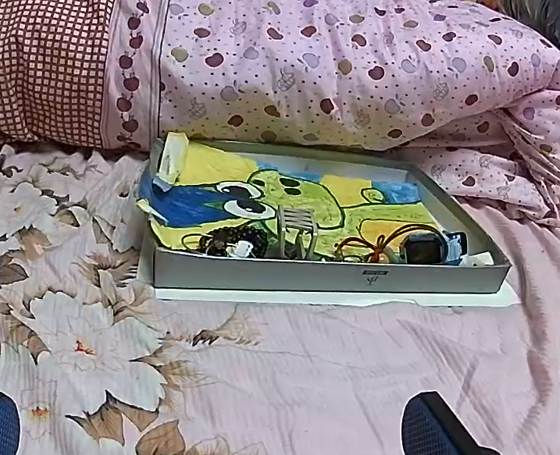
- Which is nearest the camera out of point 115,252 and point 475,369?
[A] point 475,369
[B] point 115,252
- A
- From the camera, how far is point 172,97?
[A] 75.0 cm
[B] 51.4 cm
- B
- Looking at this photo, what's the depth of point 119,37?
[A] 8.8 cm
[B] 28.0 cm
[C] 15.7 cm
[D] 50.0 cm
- D
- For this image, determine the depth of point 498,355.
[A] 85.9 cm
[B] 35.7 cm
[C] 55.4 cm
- B
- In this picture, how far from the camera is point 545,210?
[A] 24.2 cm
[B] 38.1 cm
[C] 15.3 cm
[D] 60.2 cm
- D
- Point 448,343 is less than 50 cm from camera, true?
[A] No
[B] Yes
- B
